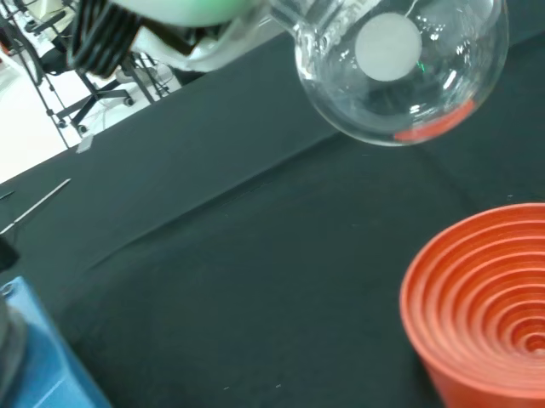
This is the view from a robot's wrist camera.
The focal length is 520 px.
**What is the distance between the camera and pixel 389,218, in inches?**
Somewhere near 13.5 in.

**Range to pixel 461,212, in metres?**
Its depth is about 0.318 m.

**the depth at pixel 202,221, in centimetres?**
Pixel 202,221 sits about 44.1 cm away.

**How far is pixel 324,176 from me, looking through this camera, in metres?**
Maybe 0.413 m.

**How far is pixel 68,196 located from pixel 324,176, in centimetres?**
Approximately 34.5 cm.

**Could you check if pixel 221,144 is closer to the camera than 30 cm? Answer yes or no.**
no

